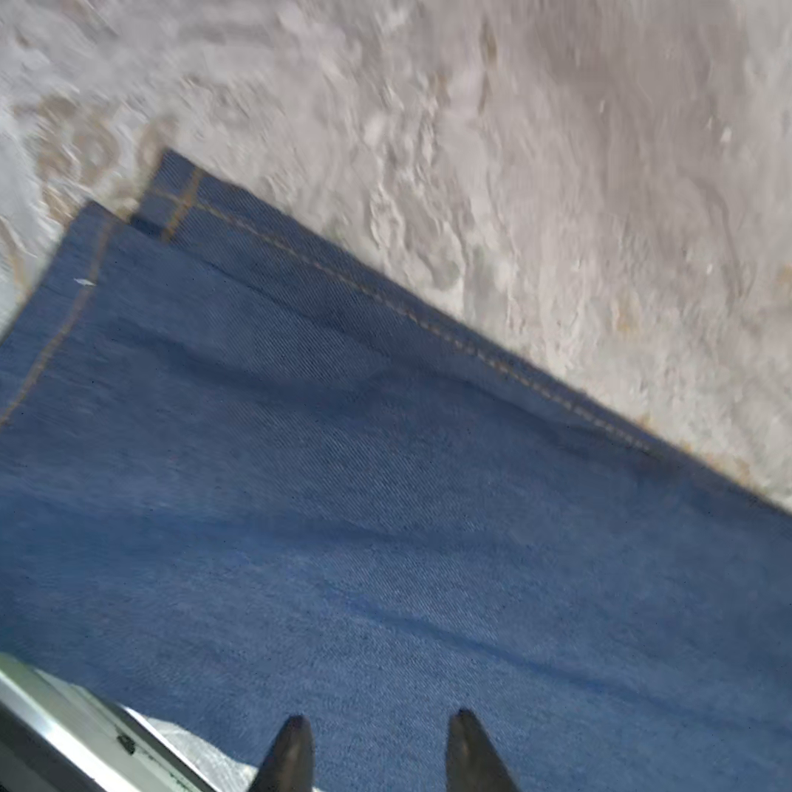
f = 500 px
(1) The cloth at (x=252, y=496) closer than 0.05m to the fingertips?
Solution: No.
